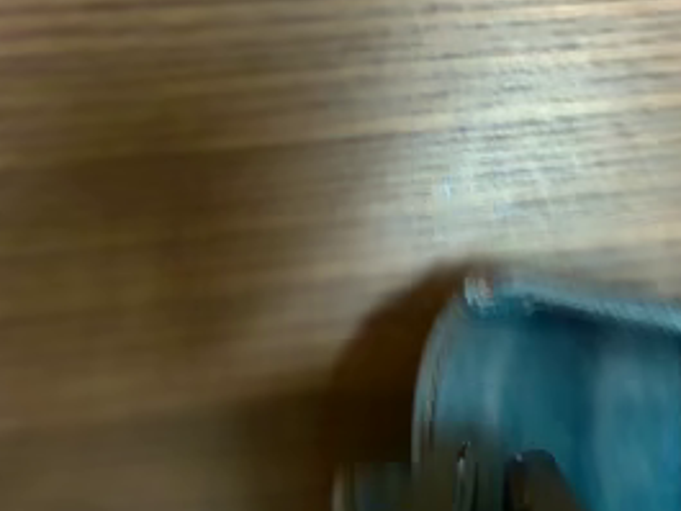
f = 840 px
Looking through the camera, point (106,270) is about 0.147 metres away.
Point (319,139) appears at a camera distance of 0.144 metres.
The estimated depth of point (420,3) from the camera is 0.142 metres.
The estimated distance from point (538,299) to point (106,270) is 0.073 metres.
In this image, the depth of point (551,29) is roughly 0.142 metres.
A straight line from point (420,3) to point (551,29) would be 0.024 metres long.
